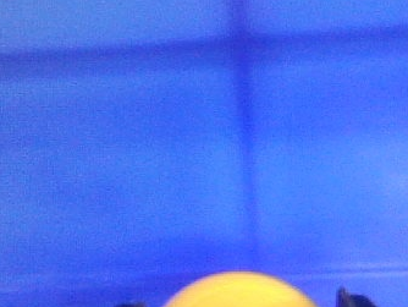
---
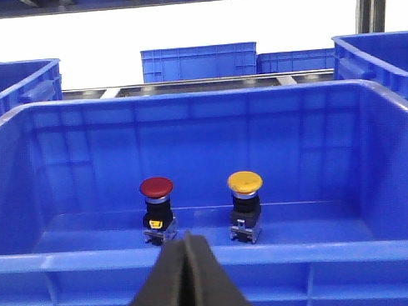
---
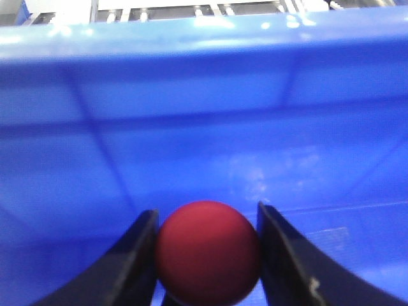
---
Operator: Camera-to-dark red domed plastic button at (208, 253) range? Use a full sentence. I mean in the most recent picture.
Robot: The camera is 9.4 cm from the dark red domed plastic button at (208, 253).
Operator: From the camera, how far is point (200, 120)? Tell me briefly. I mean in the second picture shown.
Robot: Somewhere near 50.6 cm.
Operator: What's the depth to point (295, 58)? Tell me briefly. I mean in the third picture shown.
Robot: Roughly 10.4 cm.
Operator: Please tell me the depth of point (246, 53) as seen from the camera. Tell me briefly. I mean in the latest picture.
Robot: Point (246, 53) sits about 10.0 cm away.
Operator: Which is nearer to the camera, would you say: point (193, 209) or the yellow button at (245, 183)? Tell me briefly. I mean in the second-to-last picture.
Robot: The yellow button at (245, 183) sits closer.
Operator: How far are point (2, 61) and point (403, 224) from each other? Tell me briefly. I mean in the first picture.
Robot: Close to 13.0 cm.
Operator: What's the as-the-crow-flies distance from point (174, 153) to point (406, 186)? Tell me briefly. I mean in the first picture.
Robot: I get 6.8 cm.
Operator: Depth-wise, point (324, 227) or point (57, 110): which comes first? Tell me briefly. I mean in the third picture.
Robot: Point (57, 110).
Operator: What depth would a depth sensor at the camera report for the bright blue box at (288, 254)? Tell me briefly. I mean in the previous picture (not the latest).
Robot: 20.9 cm or so.
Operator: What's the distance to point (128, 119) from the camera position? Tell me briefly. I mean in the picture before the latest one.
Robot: About 50.5 cm.
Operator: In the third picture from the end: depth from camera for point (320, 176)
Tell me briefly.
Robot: Maybe 16.5 cm.
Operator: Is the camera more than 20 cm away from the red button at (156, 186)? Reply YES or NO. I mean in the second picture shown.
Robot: YES.
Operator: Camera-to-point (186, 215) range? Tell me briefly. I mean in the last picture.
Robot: It's 10.1 cm away.
